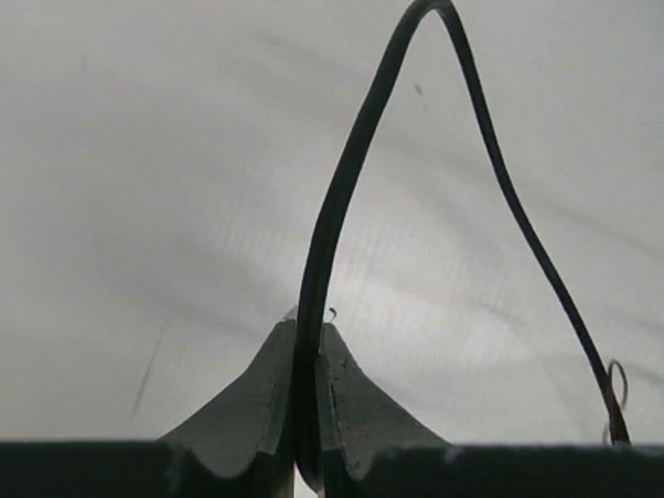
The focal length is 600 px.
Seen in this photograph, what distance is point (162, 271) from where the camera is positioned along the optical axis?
1.075 ft

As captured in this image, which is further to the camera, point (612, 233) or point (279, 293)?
point (612, 233)

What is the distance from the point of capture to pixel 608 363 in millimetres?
358

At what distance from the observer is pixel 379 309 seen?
342mm

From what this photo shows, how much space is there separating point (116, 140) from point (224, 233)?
7.8 centimetres

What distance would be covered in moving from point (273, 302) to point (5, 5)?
0.710ft

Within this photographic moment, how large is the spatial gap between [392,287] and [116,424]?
0.174 meters

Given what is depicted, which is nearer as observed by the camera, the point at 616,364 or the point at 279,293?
the point at 279,293

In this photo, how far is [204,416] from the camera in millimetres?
85

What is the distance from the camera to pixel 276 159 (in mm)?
333

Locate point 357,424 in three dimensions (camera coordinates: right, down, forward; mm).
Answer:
(3, 25, 83)

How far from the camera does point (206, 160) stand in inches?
12.95

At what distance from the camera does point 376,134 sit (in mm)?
340

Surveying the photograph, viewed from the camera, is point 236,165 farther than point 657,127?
No

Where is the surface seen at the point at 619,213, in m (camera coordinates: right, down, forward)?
(0.167, -0.020, 0.357)

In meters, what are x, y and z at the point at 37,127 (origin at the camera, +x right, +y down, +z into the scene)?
(-0.162, -0.066, 0.319)

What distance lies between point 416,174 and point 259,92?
0.099m

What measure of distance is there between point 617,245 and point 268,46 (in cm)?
23.2

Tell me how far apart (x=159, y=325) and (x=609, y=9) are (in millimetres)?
316

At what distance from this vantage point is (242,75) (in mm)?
330

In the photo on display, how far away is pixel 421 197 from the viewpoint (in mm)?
343
